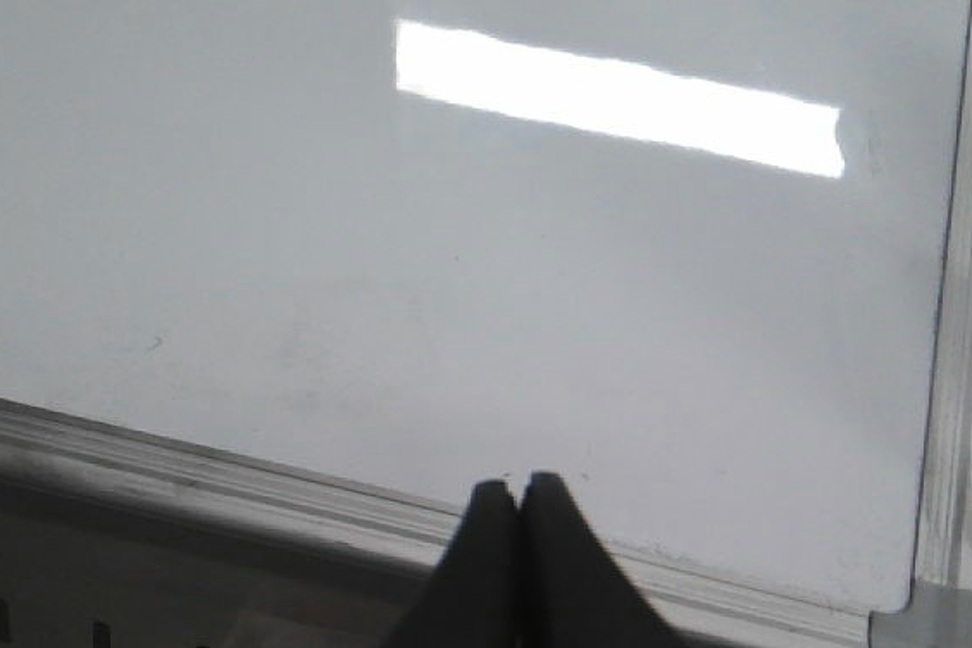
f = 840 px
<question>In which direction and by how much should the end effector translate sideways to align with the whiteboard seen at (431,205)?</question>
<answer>Left: 2.5 cm.</answer>
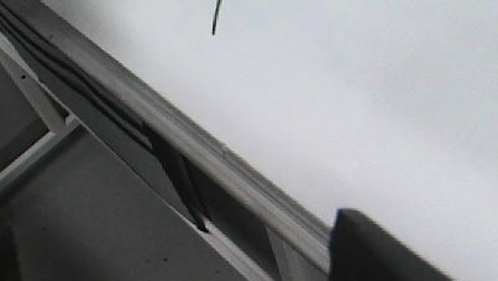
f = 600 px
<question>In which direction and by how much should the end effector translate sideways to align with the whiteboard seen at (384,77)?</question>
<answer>Right: 8.7 cm.</answer>
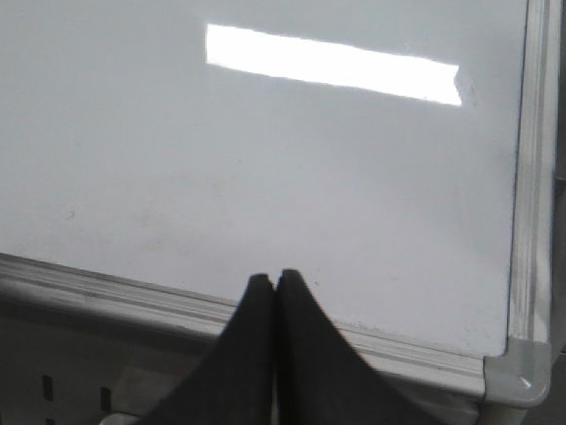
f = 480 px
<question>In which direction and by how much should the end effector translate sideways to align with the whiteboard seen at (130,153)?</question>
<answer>Left: 7.5 cm.</answer>
